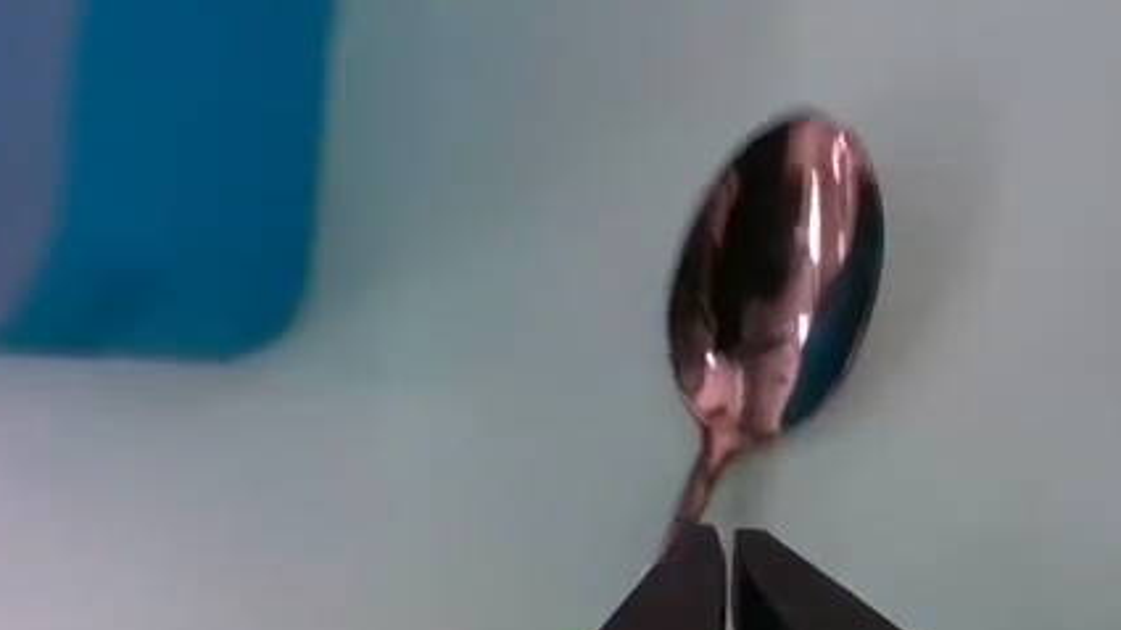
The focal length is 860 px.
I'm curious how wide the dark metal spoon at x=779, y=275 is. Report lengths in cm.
3.1 centimetres
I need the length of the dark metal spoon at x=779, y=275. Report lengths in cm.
6.0 centimetres
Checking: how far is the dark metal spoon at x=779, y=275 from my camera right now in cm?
13.5 centimetres
